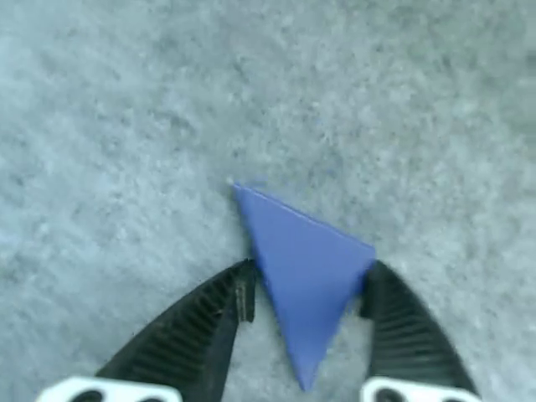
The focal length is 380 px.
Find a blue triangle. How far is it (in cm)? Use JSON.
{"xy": [313, 265], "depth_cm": 11.1}
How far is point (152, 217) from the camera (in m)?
0.114
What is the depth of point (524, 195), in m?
0.118
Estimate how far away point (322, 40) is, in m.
0.116
